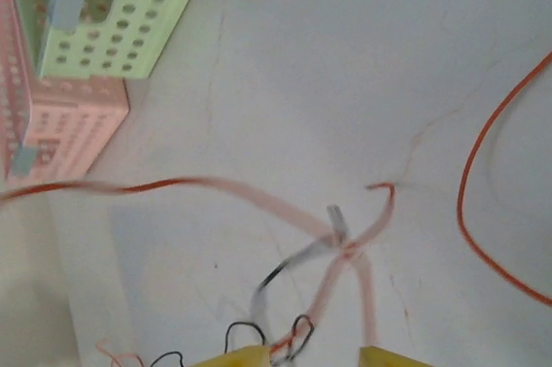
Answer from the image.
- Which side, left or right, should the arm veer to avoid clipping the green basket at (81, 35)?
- Right
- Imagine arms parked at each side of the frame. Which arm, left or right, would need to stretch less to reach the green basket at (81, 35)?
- Left
